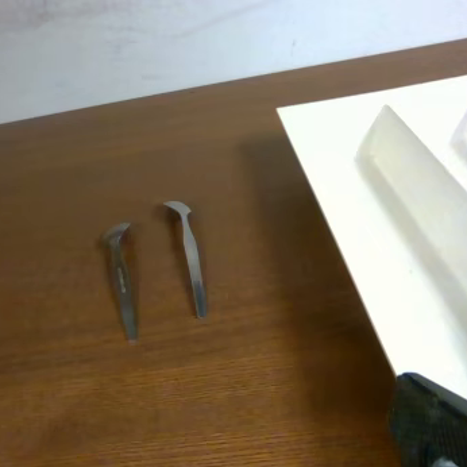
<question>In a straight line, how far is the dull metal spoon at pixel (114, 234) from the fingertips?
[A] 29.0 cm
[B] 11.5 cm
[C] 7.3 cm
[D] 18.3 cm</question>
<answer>A</answer>
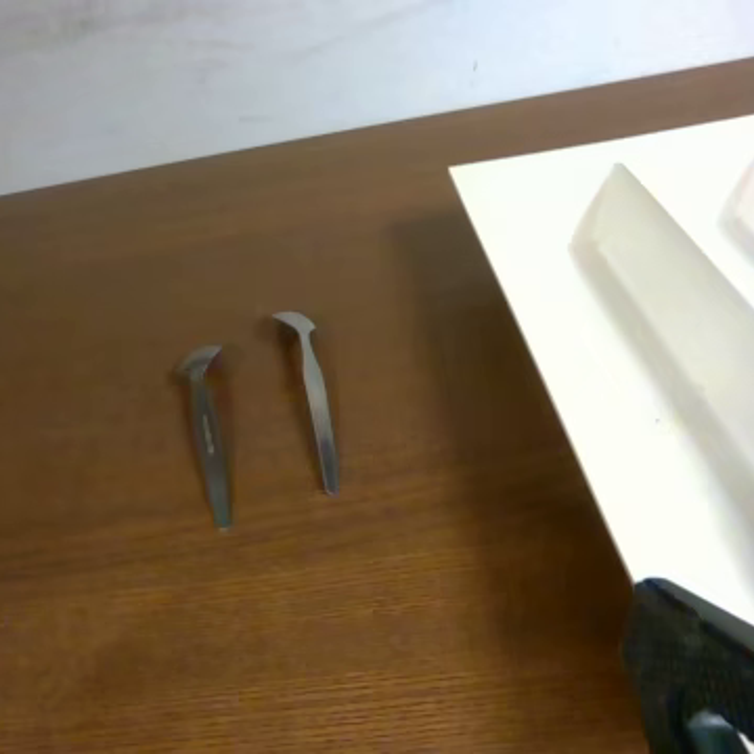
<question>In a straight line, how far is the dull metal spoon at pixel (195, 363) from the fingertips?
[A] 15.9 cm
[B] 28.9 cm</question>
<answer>B</answer>
